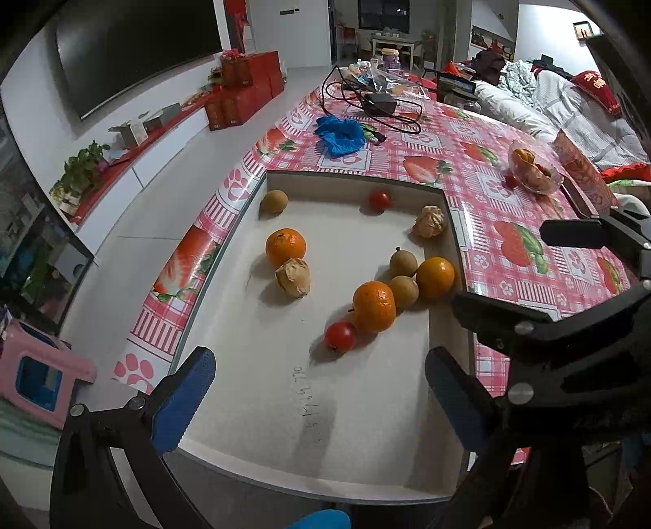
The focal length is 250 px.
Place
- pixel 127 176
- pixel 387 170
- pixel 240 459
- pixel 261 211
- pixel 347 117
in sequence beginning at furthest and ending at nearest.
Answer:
pixel 127 176, pixel 347 117, pixel 387 170, pixel 261 211, pixel 240 459

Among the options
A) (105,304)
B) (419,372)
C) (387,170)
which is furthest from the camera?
(105,304)

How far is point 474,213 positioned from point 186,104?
2374 millimetres

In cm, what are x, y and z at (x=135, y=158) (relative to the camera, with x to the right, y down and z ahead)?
(-111.4, -72.4, 108.1)

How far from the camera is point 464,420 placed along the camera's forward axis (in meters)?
0.065

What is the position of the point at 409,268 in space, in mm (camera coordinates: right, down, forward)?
(75, -8, 197)

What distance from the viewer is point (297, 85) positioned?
8.125 feet

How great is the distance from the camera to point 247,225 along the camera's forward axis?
0.247 m

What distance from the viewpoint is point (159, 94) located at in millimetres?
1275

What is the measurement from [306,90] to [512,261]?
301.9cm

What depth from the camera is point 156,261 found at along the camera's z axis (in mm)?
973

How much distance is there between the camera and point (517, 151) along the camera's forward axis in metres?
0.292

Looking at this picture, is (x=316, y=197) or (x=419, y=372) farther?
(x=316, y=197)

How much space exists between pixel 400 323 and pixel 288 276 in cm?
9.8

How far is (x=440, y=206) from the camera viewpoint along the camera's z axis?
0.803 ft

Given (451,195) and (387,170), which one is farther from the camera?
(387,170)

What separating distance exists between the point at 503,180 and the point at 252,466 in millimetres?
500

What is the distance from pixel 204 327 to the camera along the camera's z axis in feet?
0.625

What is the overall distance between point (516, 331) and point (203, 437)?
0.203 metres

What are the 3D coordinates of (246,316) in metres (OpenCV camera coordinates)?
(-0.062, 0.033, 0.204)

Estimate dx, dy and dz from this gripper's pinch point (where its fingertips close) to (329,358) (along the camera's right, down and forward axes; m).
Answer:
(0.008, 0.026, 0.051)

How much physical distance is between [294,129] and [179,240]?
88.6 centimetres

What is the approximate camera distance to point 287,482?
12.0cm

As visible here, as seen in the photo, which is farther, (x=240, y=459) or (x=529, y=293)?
(x=529, y=293)

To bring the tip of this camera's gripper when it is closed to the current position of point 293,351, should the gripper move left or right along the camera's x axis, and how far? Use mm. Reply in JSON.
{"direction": "left", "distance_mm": 20}

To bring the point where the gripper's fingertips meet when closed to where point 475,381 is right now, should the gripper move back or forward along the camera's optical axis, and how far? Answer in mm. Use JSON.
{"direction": "back", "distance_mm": 59}

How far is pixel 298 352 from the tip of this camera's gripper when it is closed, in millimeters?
61
